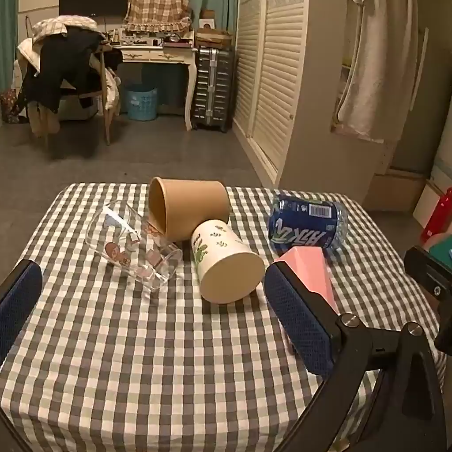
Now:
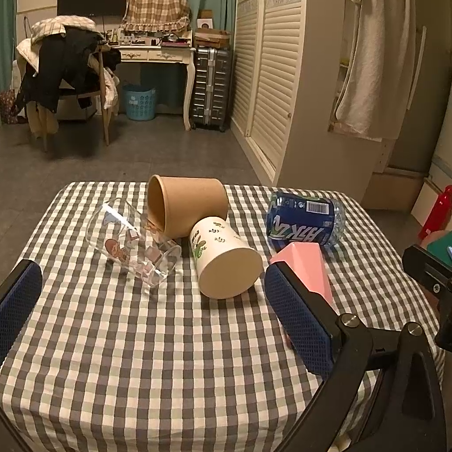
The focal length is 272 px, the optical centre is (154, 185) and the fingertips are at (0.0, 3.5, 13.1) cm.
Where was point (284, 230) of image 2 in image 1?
[286, 234]
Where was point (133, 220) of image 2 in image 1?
[133, 222]
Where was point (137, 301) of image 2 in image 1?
[137, 305]
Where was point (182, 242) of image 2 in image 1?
[183, 246]
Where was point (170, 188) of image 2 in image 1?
[171, 191]
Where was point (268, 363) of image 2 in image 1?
[270, 369]
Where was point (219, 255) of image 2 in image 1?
[220, 259]
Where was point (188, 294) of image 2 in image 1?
[189, 298]
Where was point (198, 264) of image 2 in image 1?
[199, 268]
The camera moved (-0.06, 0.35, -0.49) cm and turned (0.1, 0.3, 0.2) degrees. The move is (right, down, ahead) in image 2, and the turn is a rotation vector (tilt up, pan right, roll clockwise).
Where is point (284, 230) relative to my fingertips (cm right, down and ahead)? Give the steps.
Match in image 1: (286, 234)
Lens distortion: too large to triangulate
Depth ≈ 32.7 cm
Right of the camera ≈ 17.2 cm
Down from the camera ≈ 6.0 cm
Offset = (right, down, depth) - fingertips = (17.2, 6.0, 32.7) - (0.0, 3.5, 13.1) = (17.2, 2.5, 19.6) cm
Between the fingers? no
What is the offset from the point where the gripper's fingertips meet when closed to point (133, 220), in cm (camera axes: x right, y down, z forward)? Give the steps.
Match in image 1: (133, 222)
Lens distortion: small
Corrected for the turn = (133, 222) rotated by (-0.1, -0.3, -0.2) degrees = (132, 223)
Disparity in y = 223 - 220 = 3 px, too small to triangulate
Depth ≈ 30.1 cm
Right of the camera = (x - centre x) · depth / focal length = (133 - 154) · 30.1 / 272 = -2.3 cm
Down from the camera = (y - centre y) · depth / focal length = (220 - 185) · 30.1 / 272 = 3.9 cm
Offset = (right, down, depth) - fingertips = (-2.3, 3.9, 30.1) - (0.0, 3.5, 13.1) = (-2.3, 0.4, 17.0) cm
Between the fingers? no
